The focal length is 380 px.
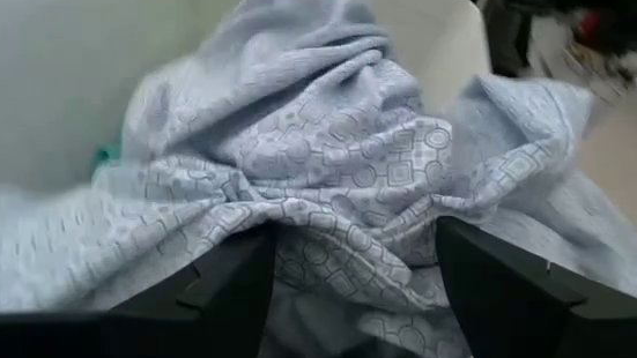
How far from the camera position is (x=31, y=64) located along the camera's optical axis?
0.749 feet

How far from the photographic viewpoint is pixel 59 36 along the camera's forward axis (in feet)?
0.794

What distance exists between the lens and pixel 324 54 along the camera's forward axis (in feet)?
0.381

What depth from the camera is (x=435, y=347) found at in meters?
0.111

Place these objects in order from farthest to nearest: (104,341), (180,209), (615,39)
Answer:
(615,39), (180,209), (104,341)

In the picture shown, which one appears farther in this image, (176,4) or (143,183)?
(176,4)

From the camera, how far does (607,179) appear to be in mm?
342

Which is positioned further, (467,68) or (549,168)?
(467,68)

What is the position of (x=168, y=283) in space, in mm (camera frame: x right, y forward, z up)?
(-26, 66, -18)

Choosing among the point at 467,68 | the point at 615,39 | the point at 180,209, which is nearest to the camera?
the point at 180,209

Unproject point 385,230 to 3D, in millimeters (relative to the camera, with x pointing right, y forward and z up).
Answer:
(19, 104, -14)

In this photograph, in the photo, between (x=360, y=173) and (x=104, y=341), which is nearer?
(x=104, y=341)

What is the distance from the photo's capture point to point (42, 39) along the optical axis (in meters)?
0.231

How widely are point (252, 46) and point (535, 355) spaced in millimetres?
115

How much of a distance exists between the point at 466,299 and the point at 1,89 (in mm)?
263

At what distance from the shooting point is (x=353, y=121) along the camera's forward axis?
0.107 metres

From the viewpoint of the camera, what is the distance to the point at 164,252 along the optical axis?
0.103 m

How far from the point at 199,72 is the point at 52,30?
17.6 cm

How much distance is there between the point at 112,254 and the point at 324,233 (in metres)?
0.057

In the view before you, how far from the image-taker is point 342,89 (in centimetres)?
11.6

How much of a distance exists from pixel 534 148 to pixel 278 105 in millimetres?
79

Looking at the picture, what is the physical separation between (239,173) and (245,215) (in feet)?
0.060

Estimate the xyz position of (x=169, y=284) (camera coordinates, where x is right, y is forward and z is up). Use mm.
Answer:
(-26, 65, -18)
